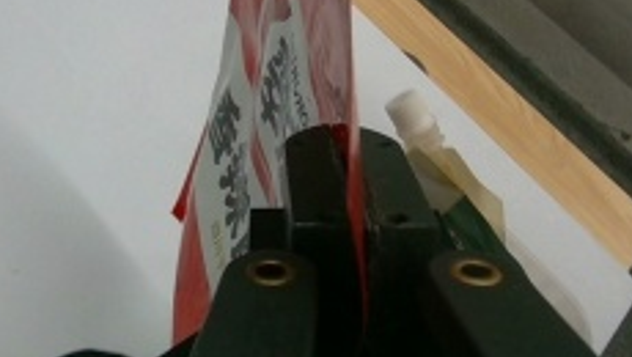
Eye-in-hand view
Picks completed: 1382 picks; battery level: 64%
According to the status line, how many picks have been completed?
1382 picks have been completed.
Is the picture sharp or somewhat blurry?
The picture is somewhat blurry, with soft edges and hard-to-read print.
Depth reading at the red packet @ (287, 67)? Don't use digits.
one hundred twenty-three millimetres
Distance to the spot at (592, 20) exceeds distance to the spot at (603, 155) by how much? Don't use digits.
two hundred forty-five millimetres
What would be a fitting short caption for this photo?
Gripper holding a red and white packet
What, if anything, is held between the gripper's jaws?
The gripper is holding a red and white packet with dark printed characters.
